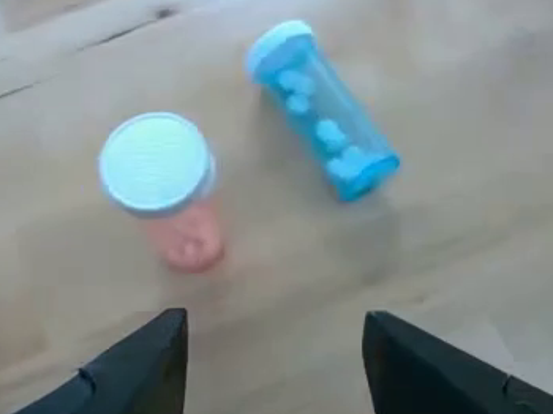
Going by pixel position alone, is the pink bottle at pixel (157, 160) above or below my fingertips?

above

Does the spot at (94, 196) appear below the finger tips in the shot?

no

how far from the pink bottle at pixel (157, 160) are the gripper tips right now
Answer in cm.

5 centimetres

